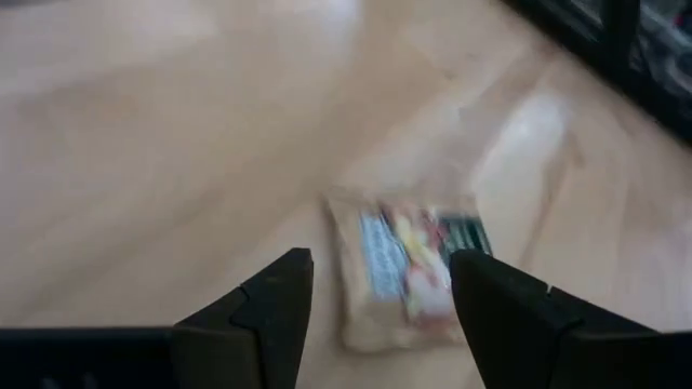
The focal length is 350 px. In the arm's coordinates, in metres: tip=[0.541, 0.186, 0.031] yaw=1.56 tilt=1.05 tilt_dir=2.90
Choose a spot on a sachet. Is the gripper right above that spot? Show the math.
Sachet: at (411, 271)
Spot straight below the gripper: (356, 281)
Offset right in the image ≈ 0.023 m
Offset up in the image ≈ 0.007 m
Image right, in the arm's axes = (cos(yaw), sin(yaw)) = (cos(1.56), sin(1.56)) = (0.011, 1.000)
Image up, in the arm's axes = (-sin(yaw), cos(yaw)) = (-1.000, 0.011)
Move = offset right × image right + offset up × image up = 0.023 × (0.011, 1.000) + 0.007 × (-1.000, 0.011) = (-0.007, 0.023) m
Goal = tip + move = (0.541, 0.186) + (-0.007, 0.023) = (0.534, 0.209) m
Length of the move = √((-0.007)² + 0.023²) = 0.024 m
Lined up (within 0.02 m)? 0.024 ≥ 0.02, so no
